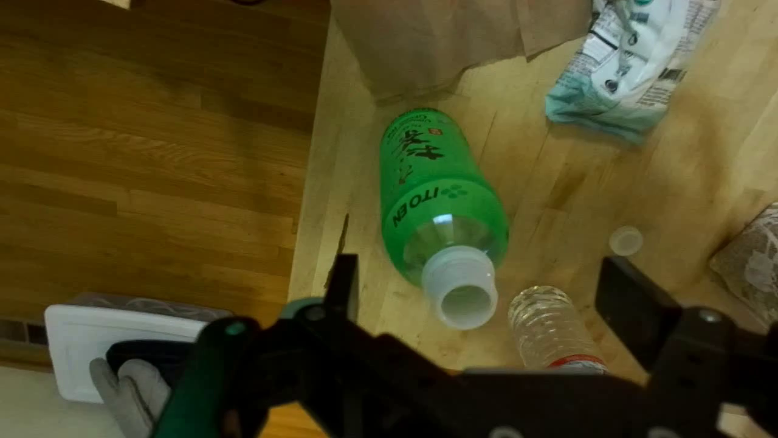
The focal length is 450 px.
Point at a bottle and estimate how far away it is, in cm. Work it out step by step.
Pixel: (444, 221)
Endpoints: (387, 250), (493, 191)
Apparent span = √((493 − 387)² + (250 − 191)²) = 121 px
Real span ≈ 5.9 cm
Depth = focal length × real span / apparent span = 450 × 5.9 / 121 = 21.9 cm
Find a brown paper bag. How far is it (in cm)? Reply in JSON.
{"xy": [417, 40], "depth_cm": 30.8}
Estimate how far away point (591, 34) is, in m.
0.302
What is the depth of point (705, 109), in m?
0.350
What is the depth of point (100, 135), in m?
1.281
